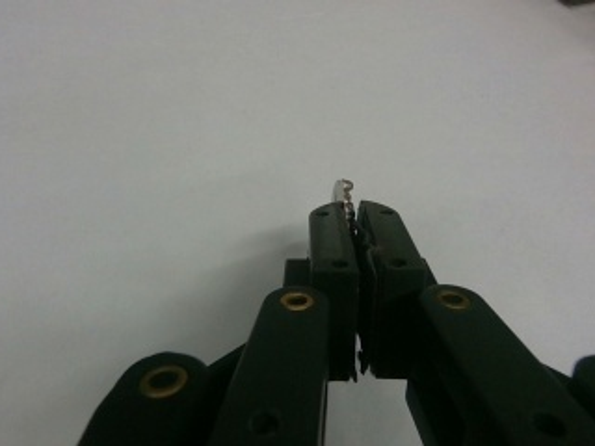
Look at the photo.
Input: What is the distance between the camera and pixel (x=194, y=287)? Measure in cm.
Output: Looks like 14 cm.
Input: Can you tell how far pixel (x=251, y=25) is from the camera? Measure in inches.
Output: Pixel (x=251, y=25) sits about 9 in away.
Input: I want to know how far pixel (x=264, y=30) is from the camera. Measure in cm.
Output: Its depth is about 22 cm.
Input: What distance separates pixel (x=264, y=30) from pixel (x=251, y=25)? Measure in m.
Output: That's roughly 0.01 m.
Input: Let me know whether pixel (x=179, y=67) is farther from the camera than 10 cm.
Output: yes
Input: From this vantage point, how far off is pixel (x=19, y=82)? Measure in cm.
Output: About 19 cm from the camera.
